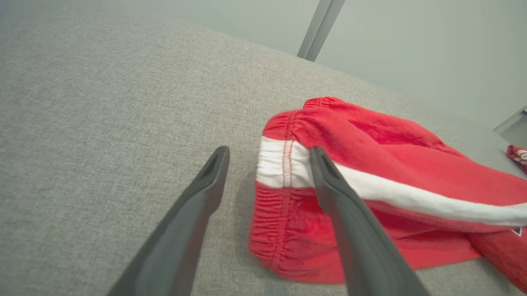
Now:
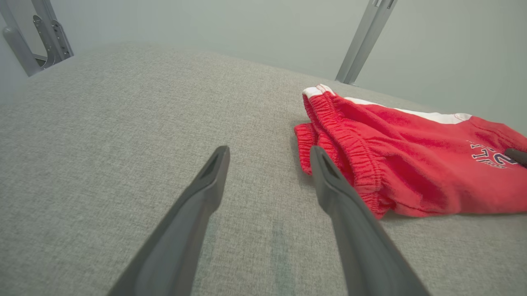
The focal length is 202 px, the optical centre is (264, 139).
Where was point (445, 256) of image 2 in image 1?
hidden
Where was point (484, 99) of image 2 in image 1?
[423, 84]
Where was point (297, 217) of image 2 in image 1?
[237, 155]
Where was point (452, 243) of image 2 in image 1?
hidden
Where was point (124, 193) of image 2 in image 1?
[53, 129]
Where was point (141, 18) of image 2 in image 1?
out of view
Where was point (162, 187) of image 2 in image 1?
[96, 126]
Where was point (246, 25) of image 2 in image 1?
out of view
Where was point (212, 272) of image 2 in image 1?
[146, 198]
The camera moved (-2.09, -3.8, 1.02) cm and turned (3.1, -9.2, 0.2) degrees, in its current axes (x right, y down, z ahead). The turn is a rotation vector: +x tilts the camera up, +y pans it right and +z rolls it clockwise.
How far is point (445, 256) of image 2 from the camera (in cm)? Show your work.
In image 1: hidden, so can't triangulate
Depth ≈ 14.9 cm
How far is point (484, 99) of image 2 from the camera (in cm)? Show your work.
In image 1: (423, 84)
Lens distortion: too large to triangulate
Depth ≈ 65.4 cm
